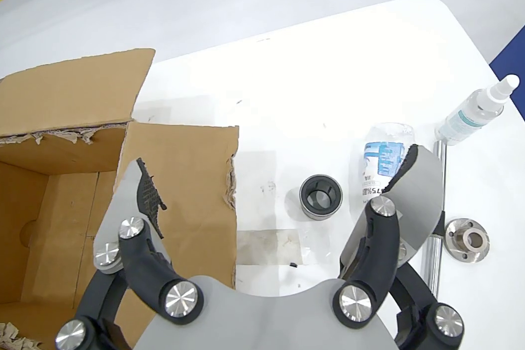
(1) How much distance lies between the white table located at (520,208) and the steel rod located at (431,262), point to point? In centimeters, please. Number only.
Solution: 16.0
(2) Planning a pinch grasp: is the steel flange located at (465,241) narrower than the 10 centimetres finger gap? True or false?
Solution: True
